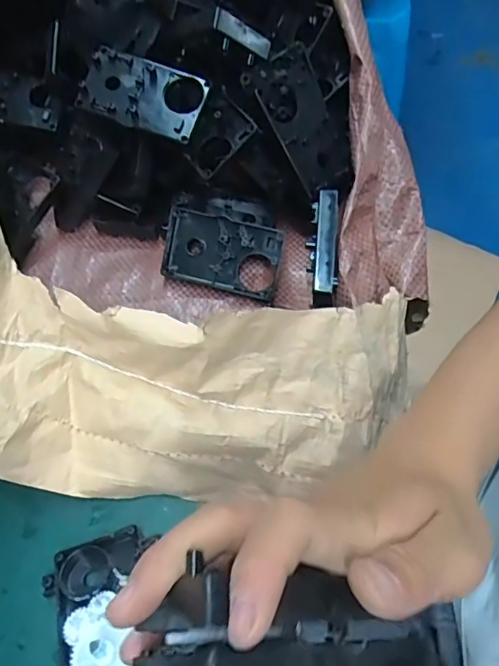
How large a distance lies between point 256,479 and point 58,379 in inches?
6.49

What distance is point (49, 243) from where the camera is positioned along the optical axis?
19.70 inches

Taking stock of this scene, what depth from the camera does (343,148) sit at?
45.9 cm

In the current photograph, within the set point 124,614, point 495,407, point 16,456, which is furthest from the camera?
point 16,456

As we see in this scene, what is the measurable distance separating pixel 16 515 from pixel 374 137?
405 millimetres

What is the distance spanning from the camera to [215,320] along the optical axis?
13.53 inches

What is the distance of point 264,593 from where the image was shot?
157mm

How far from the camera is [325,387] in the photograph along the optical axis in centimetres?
37.4

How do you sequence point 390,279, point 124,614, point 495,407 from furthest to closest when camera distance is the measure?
point 390,279 → point 495,407 → point 124,614

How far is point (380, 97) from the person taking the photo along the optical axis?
1.392ft

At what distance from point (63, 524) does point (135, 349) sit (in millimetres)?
145

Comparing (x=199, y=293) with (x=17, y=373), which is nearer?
(x=17, y=373)

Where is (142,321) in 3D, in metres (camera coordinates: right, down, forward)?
(-0.073, -0.008, 0.356)

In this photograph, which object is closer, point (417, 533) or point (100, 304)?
point (417, 533)

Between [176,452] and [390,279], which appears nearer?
[176,452]

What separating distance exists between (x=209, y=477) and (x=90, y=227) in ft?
0.891

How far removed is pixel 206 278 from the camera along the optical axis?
0.468 m

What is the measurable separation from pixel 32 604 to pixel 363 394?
27.5 cm

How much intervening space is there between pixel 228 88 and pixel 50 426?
320 millimetres

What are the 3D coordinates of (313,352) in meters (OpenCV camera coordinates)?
(0.046, 0.014, 0.376)

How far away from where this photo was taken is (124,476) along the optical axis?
37.4cm

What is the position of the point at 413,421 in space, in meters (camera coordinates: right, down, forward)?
(0.088, 0.048, 0.280)

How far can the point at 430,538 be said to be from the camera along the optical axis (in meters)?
0.200
